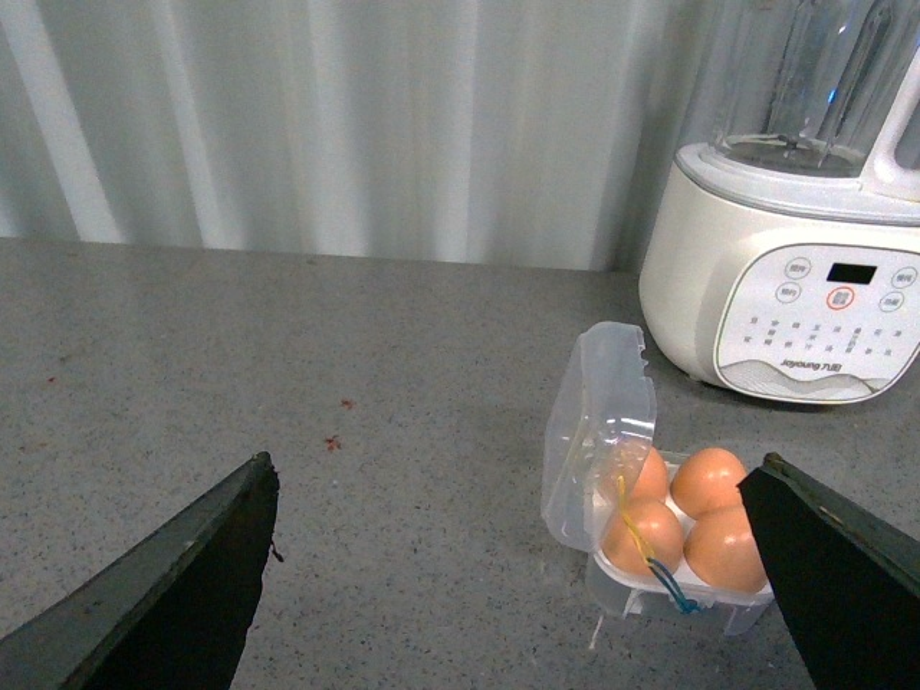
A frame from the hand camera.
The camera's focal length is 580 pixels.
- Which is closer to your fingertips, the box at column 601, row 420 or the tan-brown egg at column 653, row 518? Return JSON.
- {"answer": "box"}
